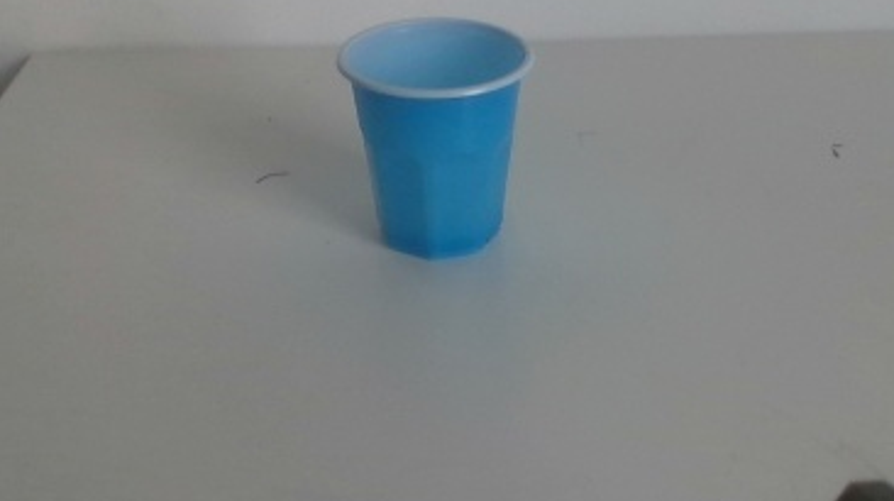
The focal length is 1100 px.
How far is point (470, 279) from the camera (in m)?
0.431
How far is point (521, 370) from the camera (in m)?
0.382
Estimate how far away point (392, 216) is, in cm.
44.1
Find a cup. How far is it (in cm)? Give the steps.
Position in the image: (436, 69)
Endpoints: (399, 250), (443, 17)
Apparent size = √((443 − 399)² + (250 − 17)²) = 237 px
Physical size ≈ 9.5 cm
Distance from the camera = focal length × physical size ÷ apparent size = 1100 × 9.5 ÷ 237 = 44.1 cm
